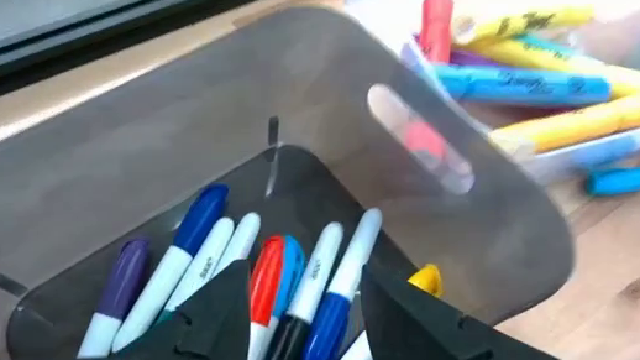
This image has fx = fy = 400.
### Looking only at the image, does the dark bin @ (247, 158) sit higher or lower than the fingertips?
higher

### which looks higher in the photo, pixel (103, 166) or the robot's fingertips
pixel (103, 166)

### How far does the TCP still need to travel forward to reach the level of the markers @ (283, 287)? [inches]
2.3

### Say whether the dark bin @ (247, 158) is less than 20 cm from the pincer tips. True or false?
true

